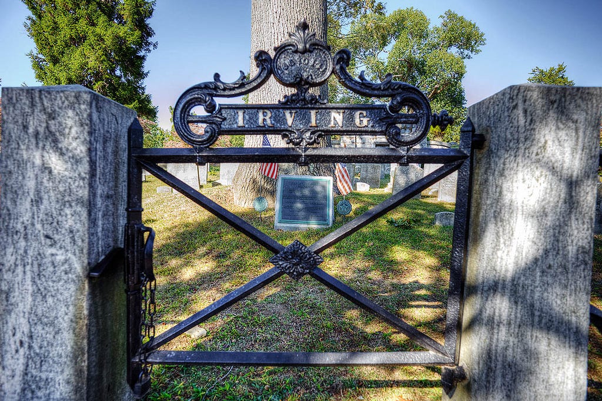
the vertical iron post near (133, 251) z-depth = 85.0 cm.
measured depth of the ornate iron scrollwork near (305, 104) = 89.1 cm.
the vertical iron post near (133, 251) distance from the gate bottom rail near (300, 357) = 55.4 cm.
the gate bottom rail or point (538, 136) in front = Point (538, 136).
